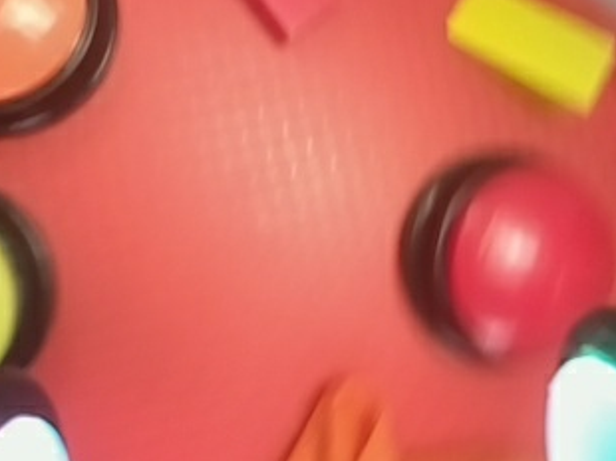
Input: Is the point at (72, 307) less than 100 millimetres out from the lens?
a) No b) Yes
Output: a
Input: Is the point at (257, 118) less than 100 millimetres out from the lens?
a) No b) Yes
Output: a
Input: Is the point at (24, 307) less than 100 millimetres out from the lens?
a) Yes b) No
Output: b
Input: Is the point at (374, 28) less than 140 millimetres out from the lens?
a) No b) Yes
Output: a
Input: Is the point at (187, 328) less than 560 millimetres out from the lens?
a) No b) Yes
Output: b
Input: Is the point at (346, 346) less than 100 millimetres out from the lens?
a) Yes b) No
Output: b
